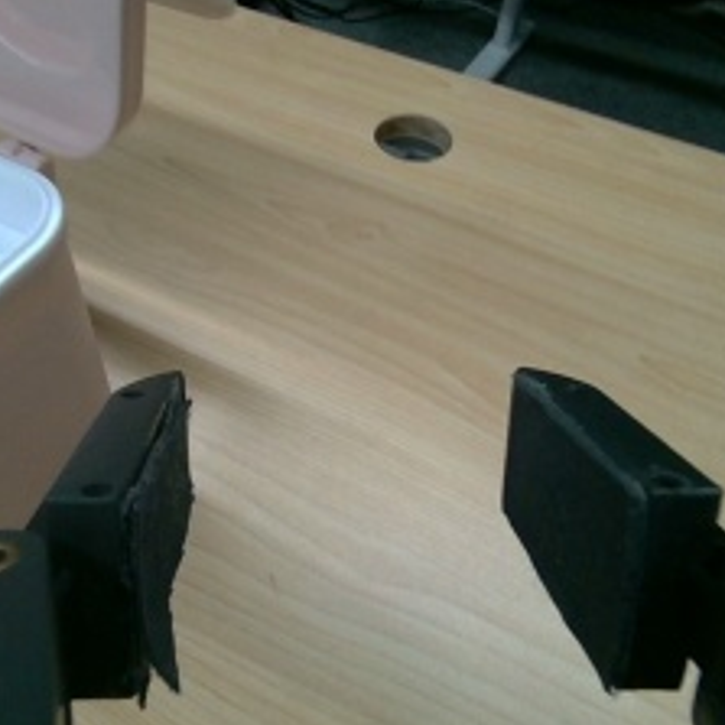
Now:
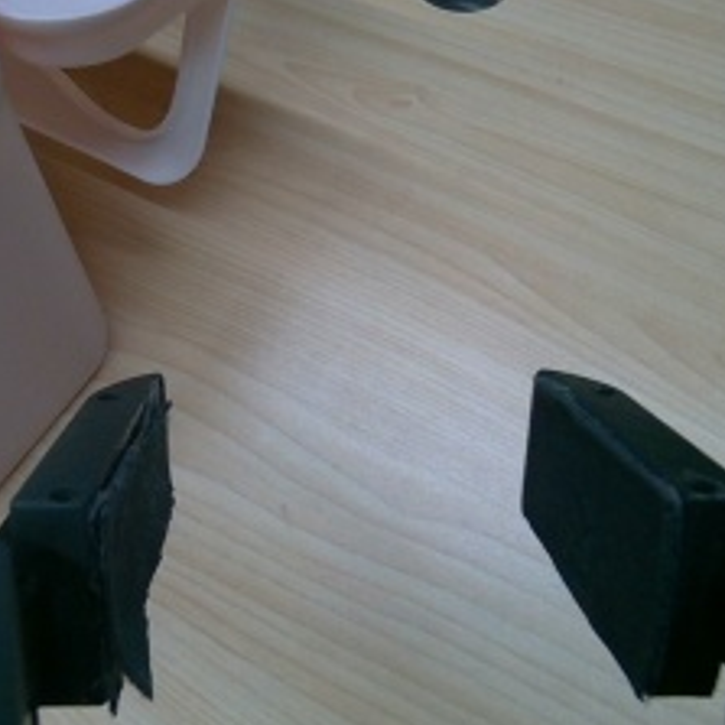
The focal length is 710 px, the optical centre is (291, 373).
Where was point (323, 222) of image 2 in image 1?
[301, 334]
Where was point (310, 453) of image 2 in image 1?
[293, 530]
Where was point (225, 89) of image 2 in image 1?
[217, 220]
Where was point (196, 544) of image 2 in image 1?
[196, 609]
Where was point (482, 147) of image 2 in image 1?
[433, 274]
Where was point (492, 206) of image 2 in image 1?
[442, 323]
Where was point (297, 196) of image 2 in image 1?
[279, 312]
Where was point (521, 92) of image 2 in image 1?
[464, 229]
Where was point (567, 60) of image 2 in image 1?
[500, 203]
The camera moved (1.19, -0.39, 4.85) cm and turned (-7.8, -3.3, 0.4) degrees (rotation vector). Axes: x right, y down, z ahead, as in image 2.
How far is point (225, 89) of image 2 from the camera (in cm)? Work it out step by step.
In image 1: (217, 220)
Lens distortion: small
With the camera's turn undone = (217, 220) rotated by (7.8, 3.3, -0.4) degrees = (255, 116)
Shift in x = 255 - 225 = 30 px
Pixels from centre = 255 - 291 = -36 px
Depth = (focal length × move right - pixels from centre × move ahead) / shift = (710 × 1.19 - (-36) × 4.85) / 30 = (844.9 - (-174.6)) / 30 = 1019.5 / 30 = 34.0 cm
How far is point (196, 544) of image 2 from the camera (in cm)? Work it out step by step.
In image 1: (196, 609)
Lens distortion: small
With the camera's turn undone = (196, 609) rotated by (7.8, 3.3, -0.4) degrees = (241, 505)
Shift in x = 241 - 196 = 45 px
Pixels from centre = 241 - 291 = -50 px
Depth = (focal length × move right - pixels from centre × move ahead) / shift = (710 × 1.19 - (-50) × 4.85) / 45 = (844.9 - (-242.5)) / 45 = 1087.4 / 45 = 24.2 cm
